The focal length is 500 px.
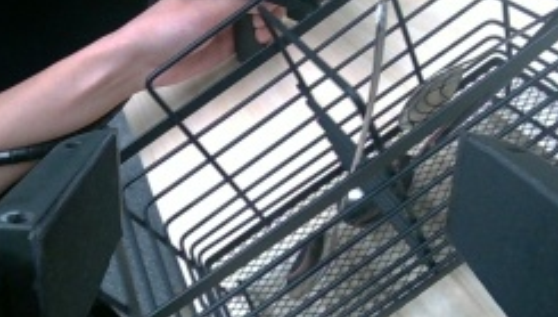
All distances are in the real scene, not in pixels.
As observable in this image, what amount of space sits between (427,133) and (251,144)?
0.705ft

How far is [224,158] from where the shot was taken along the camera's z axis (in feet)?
1.187

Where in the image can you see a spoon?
(429, 96)

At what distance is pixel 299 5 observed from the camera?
0.304m

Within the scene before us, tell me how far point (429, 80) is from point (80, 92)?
9.67 inches

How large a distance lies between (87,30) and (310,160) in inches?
38.99

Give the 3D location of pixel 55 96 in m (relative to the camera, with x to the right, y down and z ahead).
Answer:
(-0.165, -0.045, 0.349)

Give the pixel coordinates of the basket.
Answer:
(481,21)

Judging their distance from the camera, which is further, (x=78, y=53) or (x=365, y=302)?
(x=78, y=53)

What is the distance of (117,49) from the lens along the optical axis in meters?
0.346

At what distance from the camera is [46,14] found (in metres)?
1.051

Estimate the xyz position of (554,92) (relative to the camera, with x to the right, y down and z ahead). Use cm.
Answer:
(12.4, -3.0, 23.3)

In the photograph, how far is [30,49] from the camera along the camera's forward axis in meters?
1.096

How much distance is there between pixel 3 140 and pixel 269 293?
8.81 inches

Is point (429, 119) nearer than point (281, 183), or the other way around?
point (429, 119)

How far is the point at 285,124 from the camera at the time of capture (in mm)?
356

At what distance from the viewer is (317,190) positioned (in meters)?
0.284

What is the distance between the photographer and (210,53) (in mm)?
377

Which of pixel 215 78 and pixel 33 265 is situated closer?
pixel 33 265
